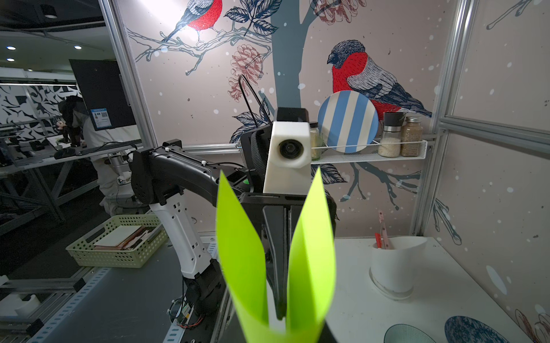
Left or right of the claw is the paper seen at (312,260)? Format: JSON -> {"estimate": "right"}
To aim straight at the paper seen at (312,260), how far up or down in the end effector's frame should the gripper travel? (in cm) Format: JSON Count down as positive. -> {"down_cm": -2.5}
